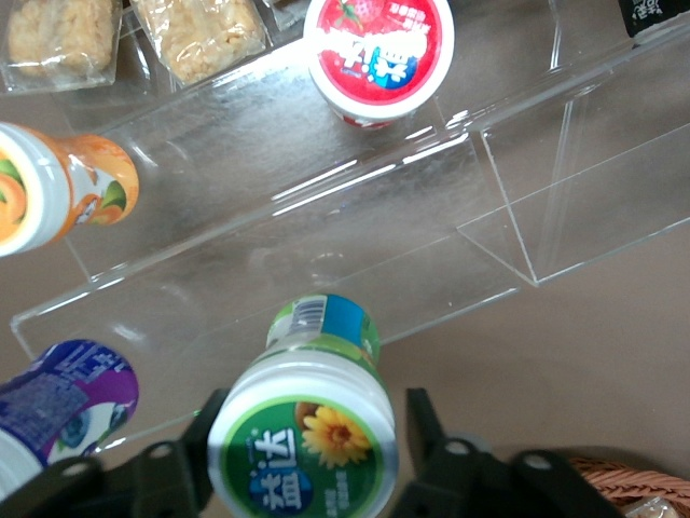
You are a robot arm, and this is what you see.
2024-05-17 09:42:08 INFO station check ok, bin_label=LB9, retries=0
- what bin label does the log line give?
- LB9
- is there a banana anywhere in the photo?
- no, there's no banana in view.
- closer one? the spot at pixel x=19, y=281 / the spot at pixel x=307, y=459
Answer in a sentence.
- Comparing how far the spot at pixel x=19, y=281 and the spot at pixel x=307, y=459 are from the camera, the nearer is the spot at pixel x=307, y=459.
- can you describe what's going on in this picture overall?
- a dark two-fingered gripper is reaching in from the bottom, with a green and white container between its fingers. around it are similar containers in red, orange and purple, plus a couple of clear-wrapped snacks, some clear plastic trays and part of a woven basket. it's all on a plain brownish surface.
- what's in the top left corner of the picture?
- it's a pale, crumbly-looking snack in a clear wrapper.
